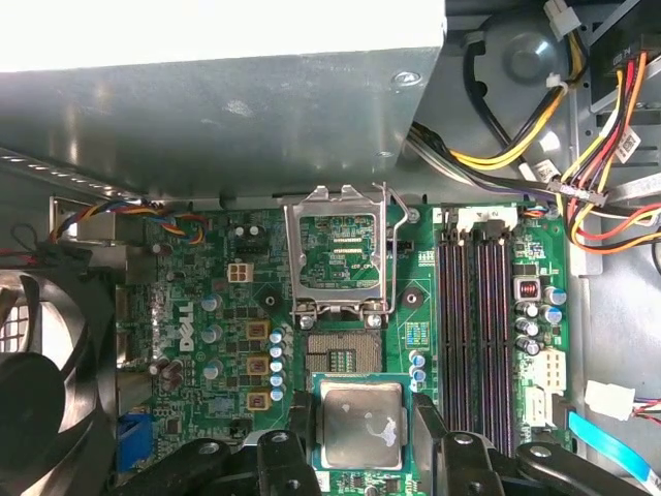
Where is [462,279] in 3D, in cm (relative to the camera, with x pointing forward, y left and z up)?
(21.0, -6.8, -1.3)

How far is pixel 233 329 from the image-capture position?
219mm

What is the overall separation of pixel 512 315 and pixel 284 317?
0.392 ft

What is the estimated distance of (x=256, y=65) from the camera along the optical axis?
0.270ft

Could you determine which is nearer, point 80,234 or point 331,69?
point 331,69

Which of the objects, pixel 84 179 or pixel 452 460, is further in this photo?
pixel 84 179

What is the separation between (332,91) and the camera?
0.312ft

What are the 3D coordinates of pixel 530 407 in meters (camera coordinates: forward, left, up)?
(0.206, -0.102, -0.078)

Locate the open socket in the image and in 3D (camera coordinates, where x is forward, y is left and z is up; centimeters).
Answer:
(336, 358), at (21.4, -0.3, -5.5)

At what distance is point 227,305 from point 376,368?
8.6 centimetres

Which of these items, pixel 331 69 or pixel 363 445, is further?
pixel 363 445

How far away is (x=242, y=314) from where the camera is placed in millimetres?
219

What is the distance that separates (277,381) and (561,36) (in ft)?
0.772

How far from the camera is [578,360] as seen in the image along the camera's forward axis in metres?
0.218

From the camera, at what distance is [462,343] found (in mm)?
207

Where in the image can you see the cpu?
[358,428]

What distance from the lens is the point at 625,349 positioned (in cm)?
22.2

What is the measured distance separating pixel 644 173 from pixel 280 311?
0.206 m

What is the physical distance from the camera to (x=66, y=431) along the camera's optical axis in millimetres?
153
